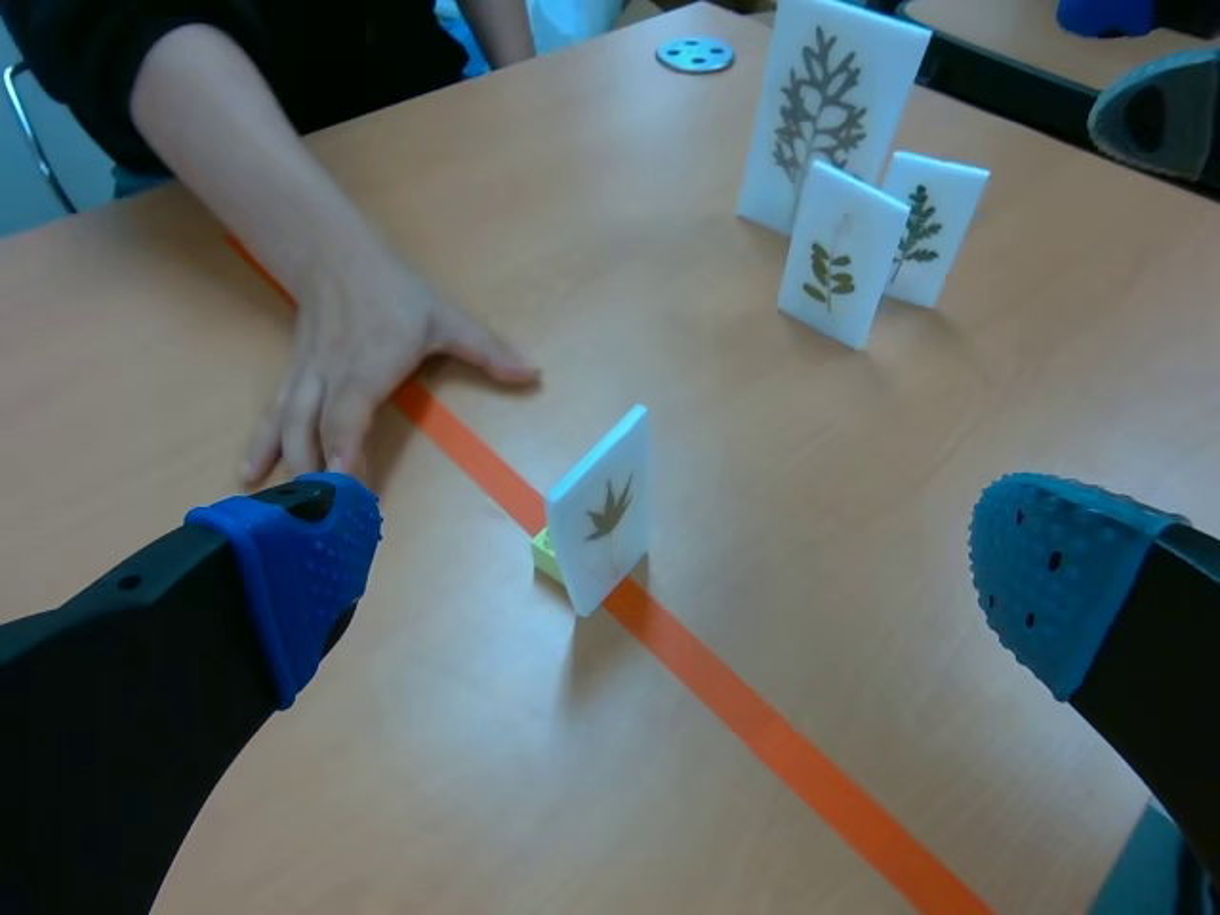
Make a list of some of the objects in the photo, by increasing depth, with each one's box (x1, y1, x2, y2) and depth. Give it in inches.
- orange tape strip: [393, 379, 991, 915]; 11.8 in
- white card with leaf: [547, 406, 652, 616]; 12.0 in
- yellow-green block: [532, 528, 564, 585]; 13.5 in
- white card with leaf: [780, 162, 909, 349]; 16.6 in
- white card with leaf: [884, 152, 989, 307]; 17.3 in
- white card with leaf: [738, 0, 930, 234]; 17.7 in
- blue round disc: [656, 36, 736, 74]; 28.6 in

